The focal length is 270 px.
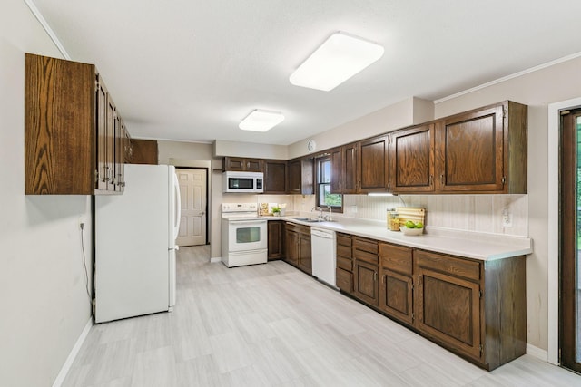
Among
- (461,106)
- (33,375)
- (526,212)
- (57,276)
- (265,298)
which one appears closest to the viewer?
(33,375)

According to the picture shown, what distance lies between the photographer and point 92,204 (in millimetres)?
3023

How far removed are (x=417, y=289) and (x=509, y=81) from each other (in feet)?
6.99

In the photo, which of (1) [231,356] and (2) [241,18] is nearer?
(2) [241,18]

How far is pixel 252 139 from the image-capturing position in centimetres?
545

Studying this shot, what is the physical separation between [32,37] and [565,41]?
348 cm

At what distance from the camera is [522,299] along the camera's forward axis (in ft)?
7.82

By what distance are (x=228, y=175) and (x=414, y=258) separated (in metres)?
3.83

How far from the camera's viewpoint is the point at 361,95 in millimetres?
3033

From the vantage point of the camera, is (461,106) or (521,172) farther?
(461,106)

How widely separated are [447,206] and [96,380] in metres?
3.60

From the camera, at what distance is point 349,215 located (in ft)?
15.3

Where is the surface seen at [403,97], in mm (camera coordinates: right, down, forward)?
(1267, -1079, 3072)

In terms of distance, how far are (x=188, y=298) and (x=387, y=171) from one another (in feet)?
10.1

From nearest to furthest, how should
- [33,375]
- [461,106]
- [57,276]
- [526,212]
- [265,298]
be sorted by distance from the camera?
[33,375] → [57,276] → [526,212] → [461,106] → [265,298]

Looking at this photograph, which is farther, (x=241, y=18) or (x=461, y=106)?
(x=461, y=106)

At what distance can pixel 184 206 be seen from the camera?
721 centimetres

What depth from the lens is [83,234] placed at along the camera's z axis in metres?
2.67

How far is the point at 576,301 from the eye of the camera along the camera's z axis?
7.12 ft

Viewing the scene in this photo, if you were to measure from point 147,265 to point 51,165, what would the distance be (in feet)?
6.41

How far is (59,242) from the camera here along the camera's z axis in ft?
6.75

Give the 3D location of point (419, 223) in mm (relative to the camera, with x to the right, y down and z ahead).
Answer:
(1535, 356, 3252)

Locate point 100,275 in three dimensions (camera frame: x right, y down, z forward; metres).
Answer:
(-2.08, 0.90, 2.99)
